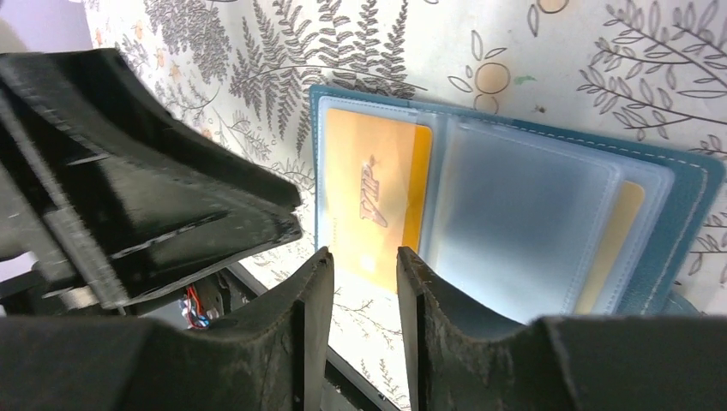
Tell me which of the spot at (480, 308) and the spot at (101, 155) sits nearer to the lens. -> The spot at (480, 308)
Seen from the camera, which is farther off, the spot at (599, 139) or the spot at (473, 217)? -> The spot at (473, 217)
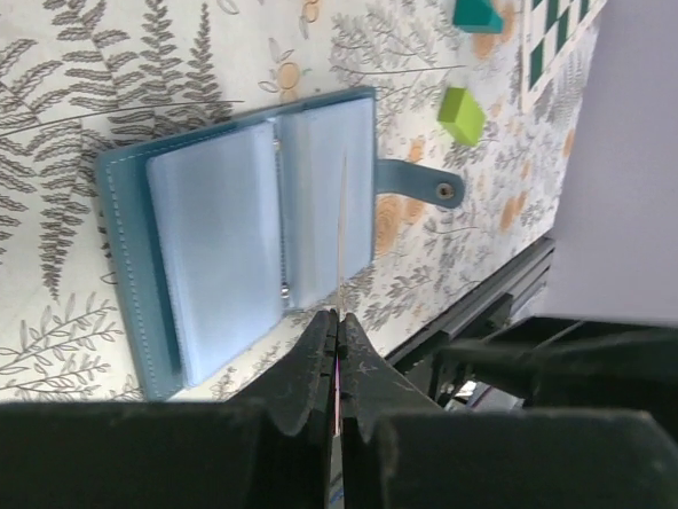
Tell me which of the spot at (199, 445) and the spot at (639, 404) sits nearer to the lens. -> The spot at (199, 445)
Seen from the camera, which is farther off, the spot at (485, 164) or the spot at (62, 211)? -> The spot at (485, 164)
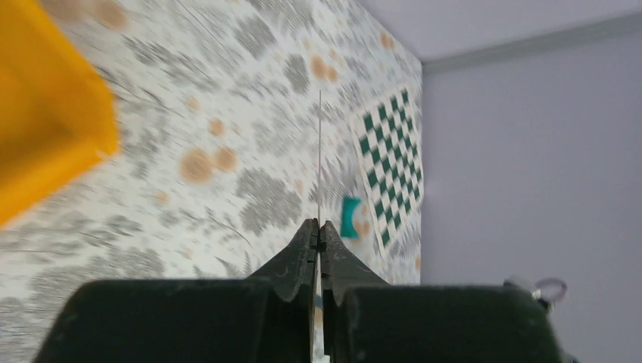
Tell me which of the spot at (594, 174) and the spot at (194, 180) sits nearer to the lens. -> The spot at (194, 180)
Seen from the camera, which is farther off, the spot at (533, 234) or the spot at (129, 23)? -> The spot at (533, 234)
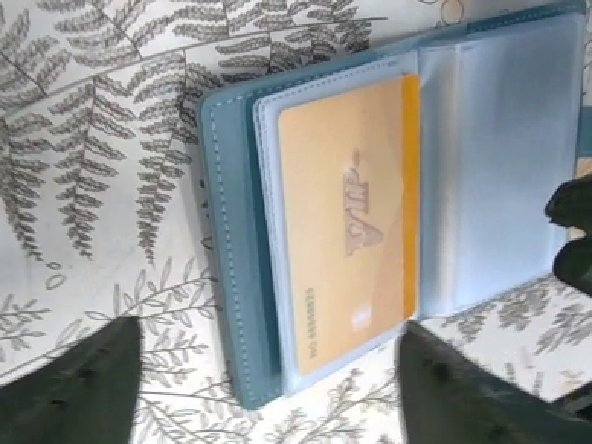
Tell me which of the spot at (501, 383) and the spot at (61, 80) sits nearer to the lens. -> The spot at (501, 383)
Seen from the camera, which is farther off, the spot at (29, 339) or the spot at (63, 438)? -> The spot at (29, 339)
